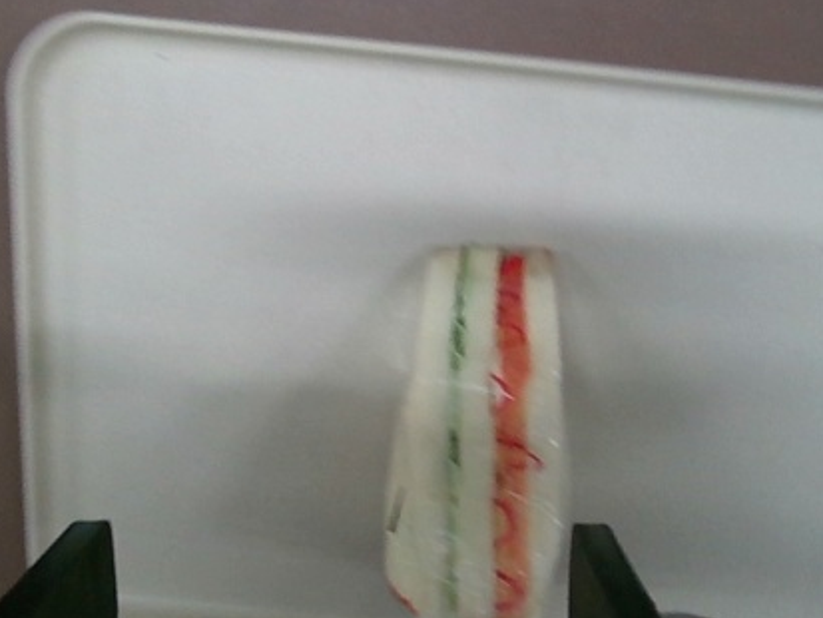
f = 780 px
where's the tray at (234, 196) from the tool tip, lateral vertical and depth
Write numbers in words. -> left by five centimetres, up by six centimetres and forward by fifteen centimetres
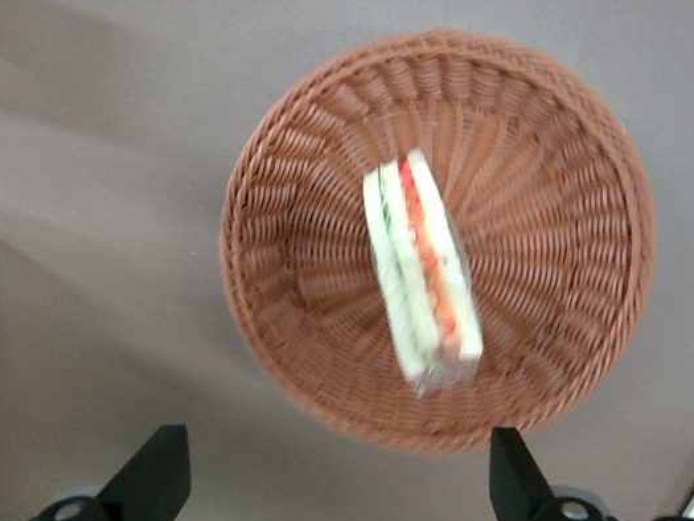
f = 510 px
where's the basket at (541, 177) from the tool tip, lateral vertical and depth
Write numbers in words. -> right by thirteen centimetres, up by eight centimetres and forward by twenty-two centimetres
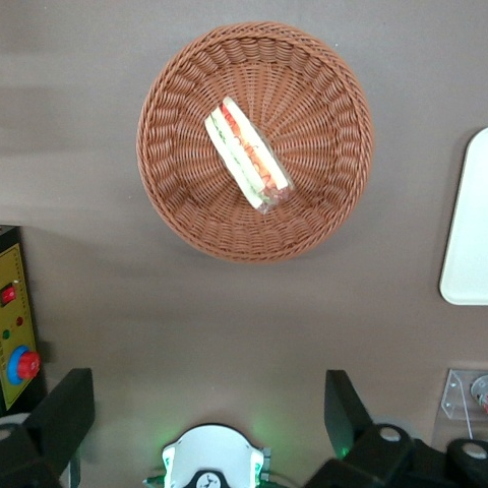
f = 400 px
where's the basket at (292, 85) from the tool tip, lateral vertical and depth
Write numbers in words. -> right by eight centimetres, up by twenty centimetres and forward by thirty-seven centimetres
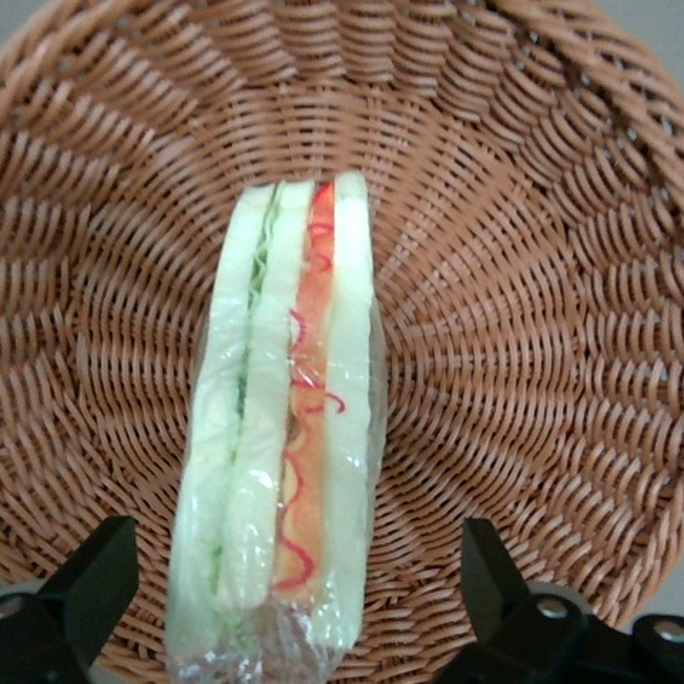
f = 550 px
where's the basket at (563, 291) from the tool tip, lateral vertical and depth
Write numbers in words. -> right by ten centimetres, up by seven centimetres and forward by seven centimetres
